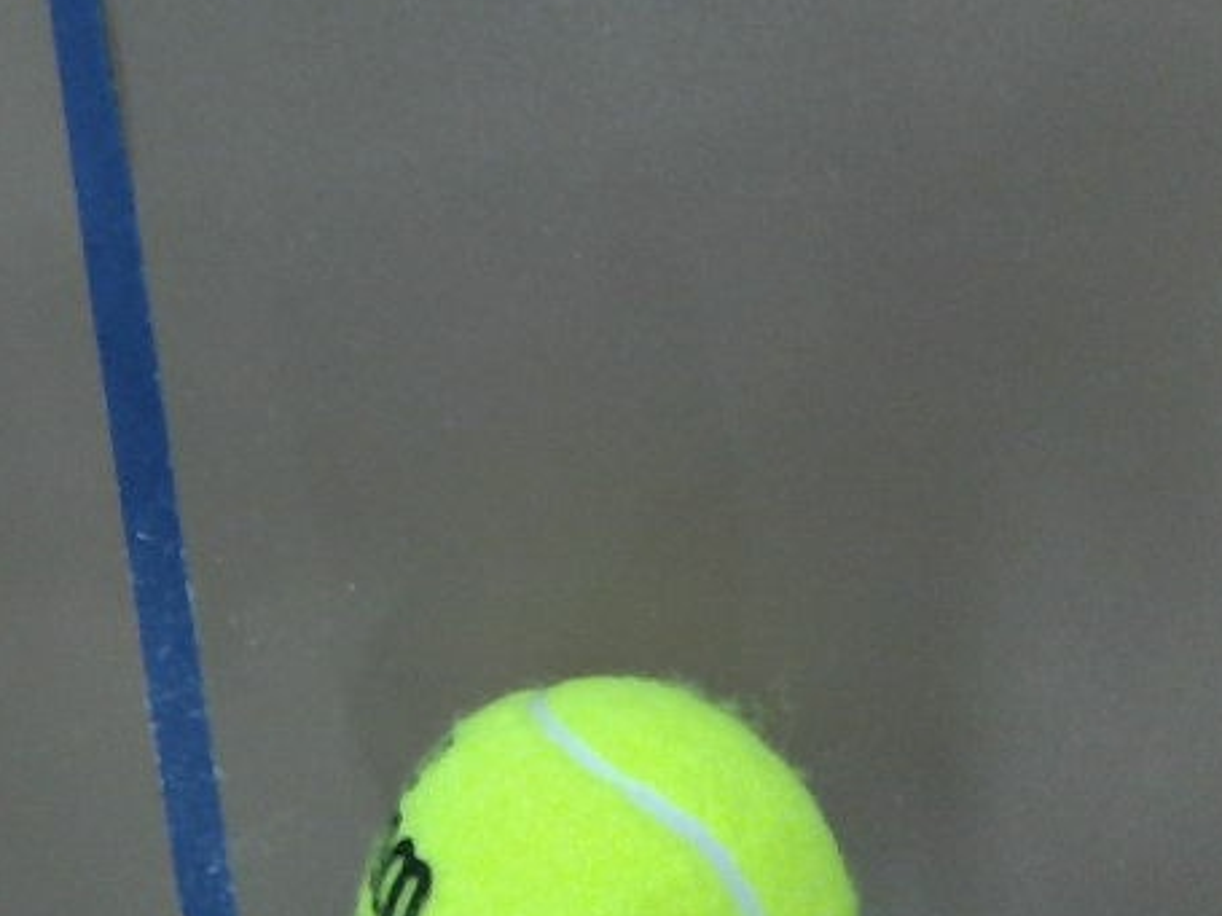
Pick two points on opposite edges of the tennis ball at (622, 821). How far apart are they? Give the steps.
Real size ≈ 5.8 cm
Endpoints: (390, 821), (825, 821)
Apparent size = 825 - 390 = 435 px
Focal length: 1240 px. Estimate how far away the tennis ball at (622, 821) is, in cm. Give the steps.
Distance from the camera = focal length * real size / apparent size = 1240 * 5.8 / 435 = 16.5 cm
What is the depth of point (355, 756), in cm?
20.8
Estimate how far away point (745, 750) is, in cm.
16.9
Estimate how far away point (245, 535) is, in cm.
20.7
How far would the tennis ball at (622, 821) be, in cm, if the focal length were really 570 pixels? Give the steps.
Distance from the camera = focal length * real size / apparent size = 570 * 5.8 / 435 = 7.6 cm
